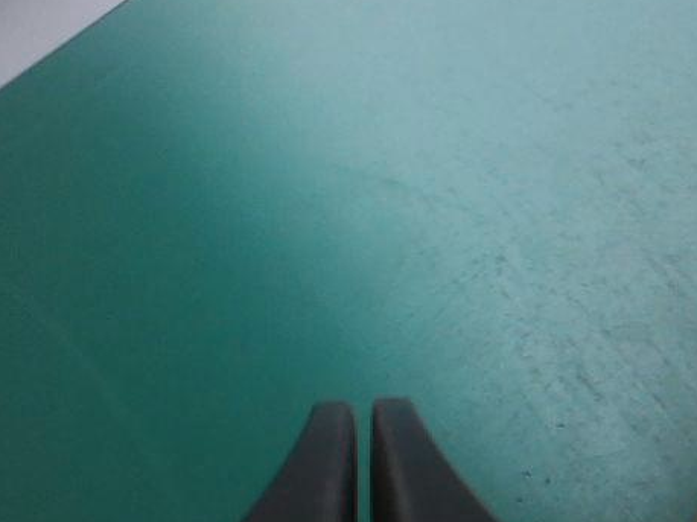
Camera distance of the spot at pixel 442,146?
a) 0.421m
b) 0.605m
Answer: a) 0.421m
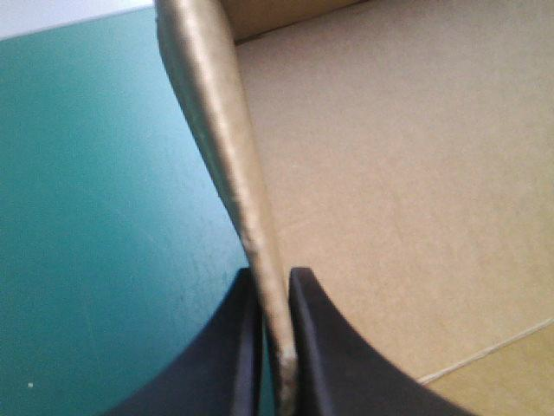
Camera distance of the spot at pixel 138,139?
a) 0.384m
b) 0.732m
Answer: a) 0.384m
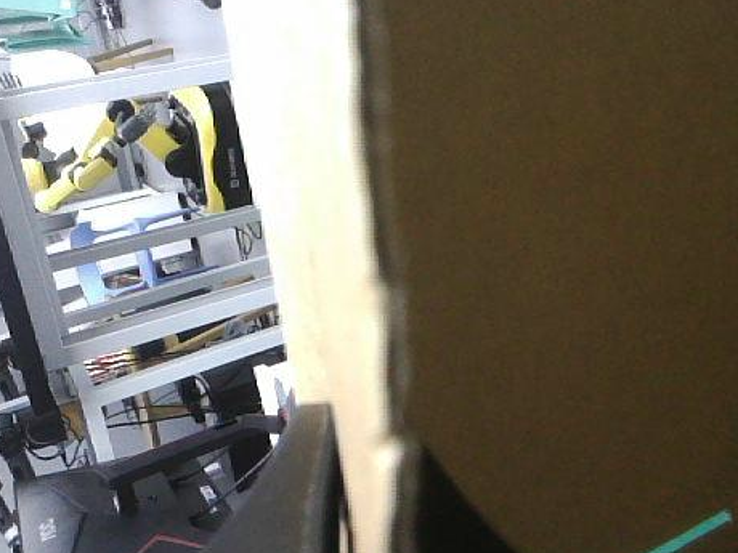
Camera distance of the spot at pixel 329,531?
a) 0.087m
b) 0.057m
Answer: a) 0.087m
